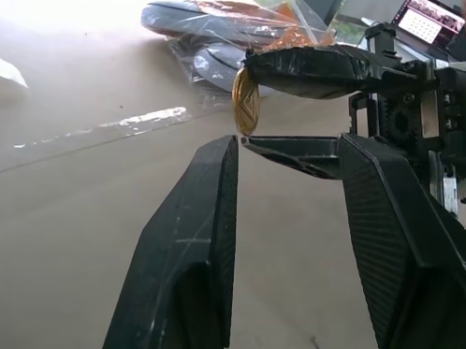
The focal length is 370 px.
Length of the gold coin seen at [245, 91], in centimeters? Answer: 2.5
